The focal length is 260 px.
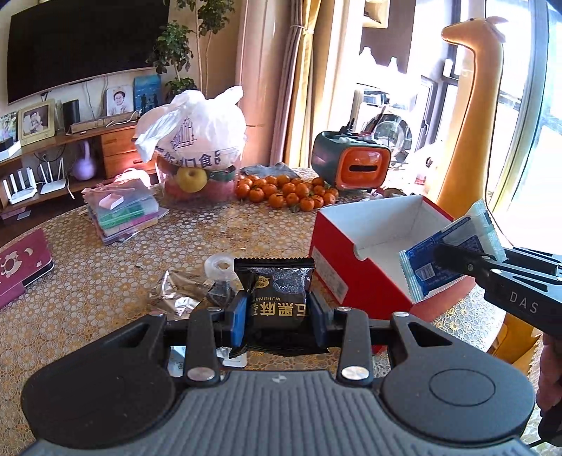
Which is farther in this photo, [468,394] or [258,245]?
[258,245]

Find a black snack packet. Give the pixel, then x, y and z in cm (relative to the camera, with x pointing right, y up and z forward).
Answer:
(279,296), at (0.1, -3.4, 13.7)

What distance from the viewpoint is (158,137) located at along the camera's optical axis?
400 millimetres

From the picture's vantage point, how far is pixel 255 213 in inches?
22.90

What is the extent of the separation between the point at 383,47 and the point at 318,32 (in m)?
0.891

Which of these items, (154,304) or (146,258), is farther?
(146,258)

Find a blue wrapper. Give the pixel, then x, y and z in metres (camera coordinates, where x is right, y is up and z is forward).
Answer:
(426,263), at (0.123, -0.025, 0.193)

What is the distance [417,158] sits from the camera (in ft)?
7.531

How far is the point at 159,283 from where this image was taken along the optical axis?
32.4cm

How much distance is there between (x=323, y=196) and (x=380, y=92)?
5.040 feet

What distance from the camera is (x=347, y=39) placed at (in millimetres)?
1256

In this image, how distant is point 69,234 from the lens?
0.444 metres

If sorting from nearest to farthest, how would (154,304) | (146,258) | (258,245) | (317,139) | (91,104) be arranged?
(154,304)
(146,258)
(258,245)
(317,139)
(91,104)

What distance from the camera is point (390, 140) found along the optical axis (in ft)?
6.045

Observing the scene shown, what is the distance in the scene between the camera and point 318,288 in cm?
40.9

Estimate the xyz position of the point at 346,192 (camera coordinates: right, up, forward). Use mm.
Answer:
(195, 117, 723)

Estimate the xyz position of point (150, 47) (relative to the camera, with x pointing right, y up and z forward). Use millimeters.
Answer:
(-833, 1216, 1242)

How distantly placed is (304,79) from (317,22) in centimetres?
42.3

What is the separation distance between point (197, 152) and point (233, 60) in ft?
4.752
